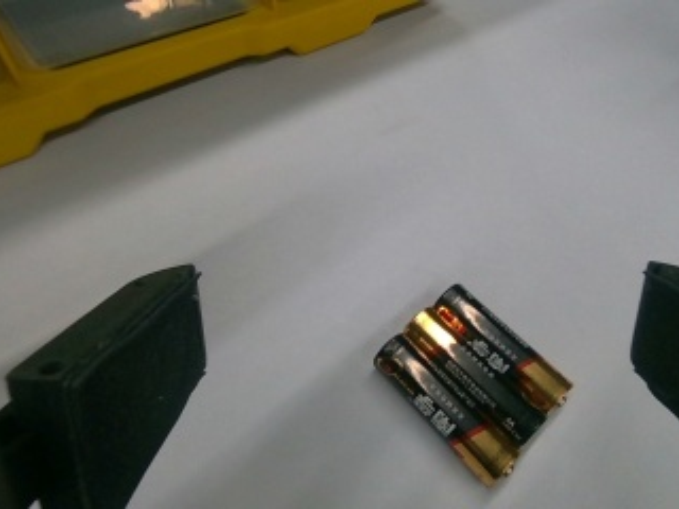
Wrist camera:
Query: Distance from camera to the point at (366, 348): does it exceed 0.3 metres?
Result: No
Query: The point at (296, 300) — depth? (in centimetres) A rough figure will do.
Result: Approx. 17 centimetres
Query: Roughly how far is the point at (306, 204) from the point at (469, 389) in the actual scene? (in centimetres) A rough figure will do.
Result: Approx. 10 centimetres
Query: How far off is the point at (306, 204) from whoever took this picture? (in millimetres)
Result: Approx. 194 millimetres
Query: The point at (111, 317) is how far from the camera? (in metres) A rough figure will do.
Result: Approx. 0.07 metres
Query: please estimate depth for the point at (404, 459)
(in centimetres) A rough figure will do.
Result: Approx. 13 centimetres
